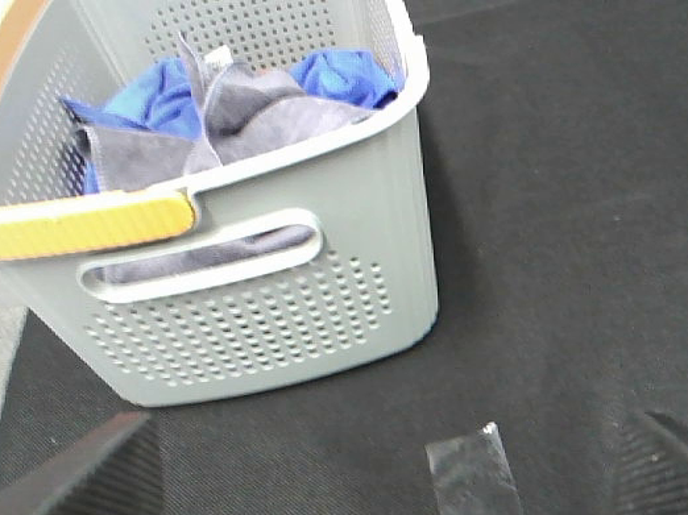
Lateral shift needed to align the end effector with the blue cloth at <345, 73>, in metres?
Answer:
Left 0.027 m.
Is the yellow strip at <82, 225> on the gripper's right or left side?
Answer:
Left.
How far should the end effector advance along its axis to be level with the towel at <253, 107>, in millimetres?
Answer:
~372 mm.
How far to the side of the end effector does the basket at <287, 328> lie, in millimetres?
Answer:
Left 56 mm.
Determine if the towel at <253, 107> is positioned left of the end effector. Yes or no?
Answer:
Yes.
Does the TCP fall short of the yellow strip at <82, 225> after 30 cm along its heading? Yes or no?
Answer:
No.
